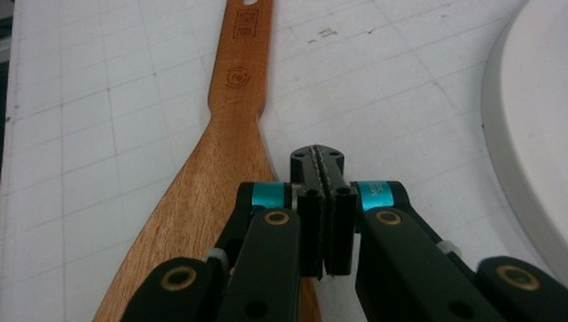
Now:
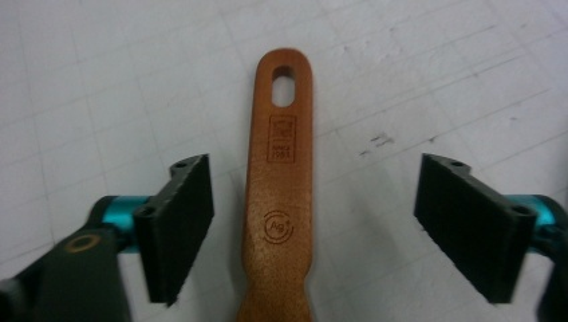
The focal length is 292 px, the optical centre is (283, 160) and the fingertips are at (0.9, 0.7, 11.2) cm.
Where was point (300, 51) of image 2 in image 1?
out of view
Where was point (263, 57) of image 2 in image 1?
out of view
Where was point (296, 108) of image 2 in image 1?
[259, 4]
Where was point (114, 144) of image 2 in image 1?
[115, 43]
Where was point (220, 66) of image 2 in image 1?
out of view
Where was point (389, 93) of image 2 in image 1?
[337, 2]
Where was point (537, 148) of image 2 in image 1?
[463, 34]
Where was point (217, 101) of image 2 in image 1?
[200, 11]
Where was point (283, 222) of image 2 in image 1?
[242, 73]
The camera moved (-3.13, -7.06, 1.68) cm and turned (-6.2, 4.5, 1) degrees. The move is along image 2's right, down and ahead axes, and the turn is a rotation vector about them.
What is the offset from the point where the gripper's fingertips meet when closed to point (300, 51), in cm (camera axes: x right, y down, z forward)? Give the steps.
Same point in image 1: out of view, so can't triangulate
Estimated depth ≈ 12.7 cm
Right of the camera = (x - centre x) × depth / focal length = (300 - 283) × 12.7 / 292 = 0.7 cm
Down from the camera = (y - centre y) × depth / focal length = (51 - 160) × 12.7 / 292 = -4.7 cm
From the fingertips = (right, down, depth) - fingertips = (0.7, -4.7, 12.7) - (0.9, 0.7, 11.2) = (-0.2, -5.4, 1.5) cm
Between the fingers? no
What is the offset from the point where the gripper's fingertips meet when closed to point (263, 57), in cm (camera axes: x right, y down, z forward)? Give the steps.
Same point in image 1: out of view, so can't triangulate
Estimated depth ≈ 12.8 cm
Right of the camera = (x - centre x) × depth / focal length = (263 - 283) × 12.8 / 292 = -0.9 cm
Down from the camera = (y - centre y) × depth / focal length = (57 - 160) × 12.8 / 292 = -4.5 cm
From the fingertips = (right, down, depth) - fingertips = (-0.9, -4.5, 12.8) - (0.9, 0.7, 11.2) = (-1.8, -5.2, 1.6) cm
Between the fingers? no
